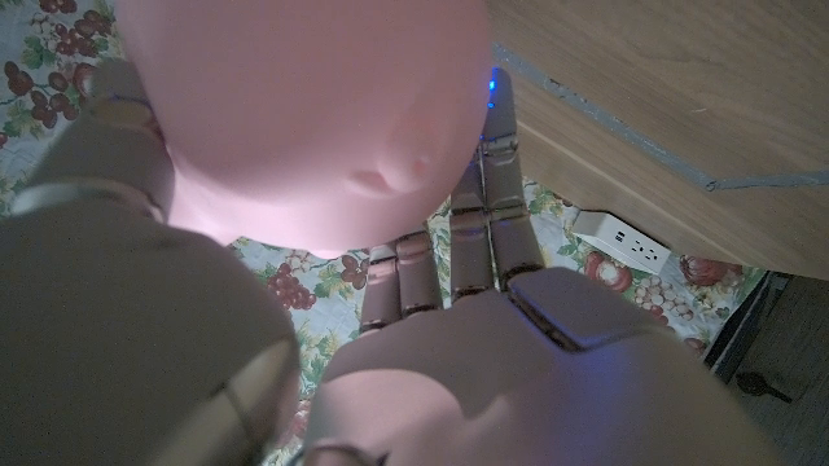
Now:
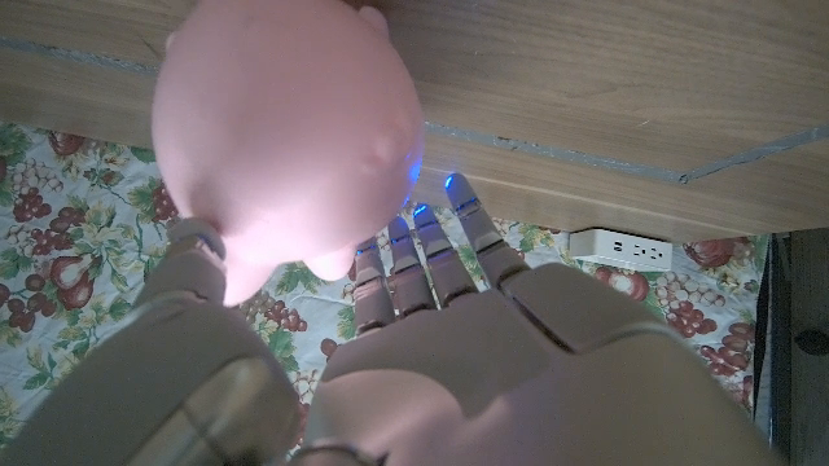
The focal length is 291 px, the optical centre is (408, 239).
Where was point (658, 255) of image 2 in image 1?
[653, 257]
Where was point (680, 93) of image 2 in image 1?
[749, 87]
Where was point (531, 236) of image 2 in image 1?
[543, 200]
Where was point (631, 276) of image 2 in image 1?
[620, 269]
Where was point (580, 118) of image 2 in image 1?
[640, 83]
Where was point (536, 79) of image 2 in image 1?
[614, 21]
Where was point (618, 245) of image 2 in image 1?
[621, 235]
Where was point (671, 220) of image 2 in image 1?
[680, 227]
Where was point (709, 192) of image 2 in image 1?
[728, 207]
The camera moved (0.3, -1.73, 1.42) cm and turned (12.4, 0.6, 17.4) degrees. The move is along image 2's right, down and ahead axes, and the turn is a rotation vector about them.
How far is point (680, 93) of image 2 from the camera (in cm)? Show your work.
Same point in image 1: (749, 87)
Lens distortion: small, but non-square pixels can throw off triangulation
Estimated depth ~ 18.1 cm
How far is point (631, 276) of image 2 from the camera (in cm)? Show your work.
Same point in image 1: (620, 269)
Lens distortion: small
With the camera's turn undone = (620, 269) rotated by (-12.4, -0.6, -17.4) degrees = (629, 267)
Shift in y = 267 - 276 = -9 px, too small to triangulate
Estimated depth ~ 55.4 cm
